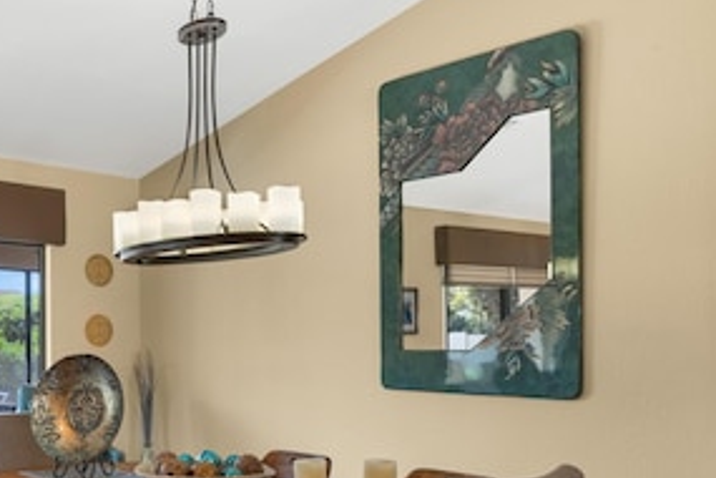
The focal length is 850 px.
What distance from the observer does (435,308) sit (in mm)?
4034

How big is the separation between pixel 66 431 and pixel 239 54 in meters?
2.26

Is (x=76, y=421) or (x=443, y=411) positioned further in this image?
(x=443, y=411)

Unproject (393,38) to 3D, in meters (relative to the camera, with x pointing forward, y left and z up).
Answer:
(4.38, -0.14, 0.95)

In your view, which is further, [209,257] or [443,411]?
[443,411]

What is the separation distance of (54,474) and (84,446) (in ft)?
0.74

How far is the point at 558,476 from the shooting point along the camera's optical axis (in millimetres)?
2025

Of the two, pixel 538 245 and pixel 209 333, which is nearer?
pixel 538 245

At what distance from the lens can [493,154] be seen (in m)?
3.92

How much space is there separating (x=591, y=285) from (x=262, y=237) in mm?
1570

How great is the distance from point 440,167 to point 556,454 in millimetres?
1369

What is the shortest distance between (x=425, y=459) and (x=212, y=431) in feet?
5.18

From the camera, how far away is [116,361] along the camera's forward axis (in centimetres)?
539

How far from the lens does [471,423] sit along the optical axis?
12.8ft

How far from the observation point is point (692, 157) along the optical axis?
3468 millimetres

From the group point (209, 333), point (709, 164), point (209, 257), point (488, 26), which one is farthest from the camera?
point (209, 333)

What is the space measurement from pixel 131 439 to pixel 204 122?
83.6 inches

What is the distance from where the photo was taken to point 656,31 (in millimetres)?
3602

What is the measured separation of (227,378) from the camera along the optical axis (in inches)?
196

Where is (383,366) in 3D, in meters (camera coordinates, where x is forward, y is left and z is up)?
(4.18, -0.11, -0.63)

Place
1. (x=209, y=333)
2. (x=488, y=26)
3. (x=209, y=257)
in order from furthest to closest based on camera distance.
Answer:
1. (x=209, y=333)
2. (x=488, y=26)
3. (x=209, y=257)

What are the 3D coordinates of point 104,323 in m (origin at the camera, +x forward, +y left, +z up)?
(5.33, 1.65, -0.54)

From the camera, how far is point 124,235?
285 centimetres
